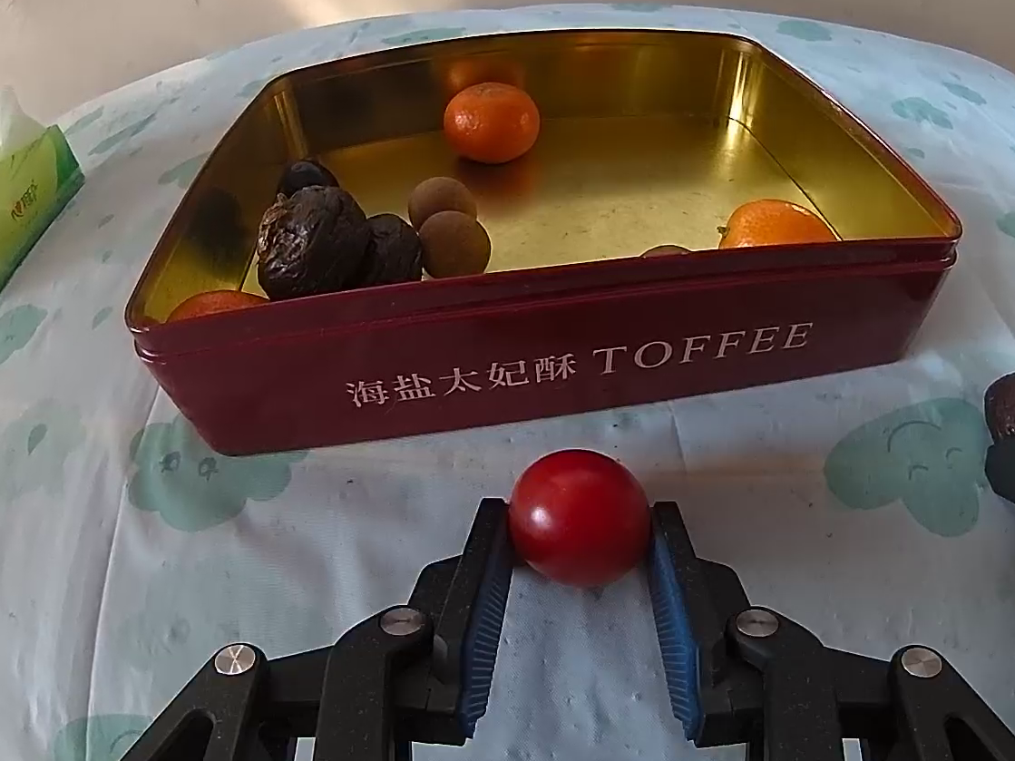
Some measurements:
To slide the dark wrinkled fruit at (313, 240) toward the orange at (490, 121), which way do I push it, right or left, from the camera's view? right
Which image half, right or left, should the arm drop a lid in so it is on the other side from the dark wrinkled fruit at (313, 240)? right
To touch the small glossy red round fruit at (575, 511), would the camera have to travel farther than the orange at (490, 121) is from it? no
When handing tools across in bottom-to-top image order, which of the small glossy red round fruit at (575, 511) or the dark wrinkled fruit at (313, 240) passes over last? the dark wrinkled fruit
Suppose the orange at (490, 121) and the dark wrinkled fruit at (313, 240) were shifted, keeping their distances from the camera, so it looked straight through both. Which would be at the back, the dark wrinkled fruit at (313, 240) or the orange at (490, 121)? the orange
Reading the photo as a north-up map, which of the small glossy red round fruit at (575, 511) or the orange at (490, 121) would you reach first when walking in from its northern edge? the orange
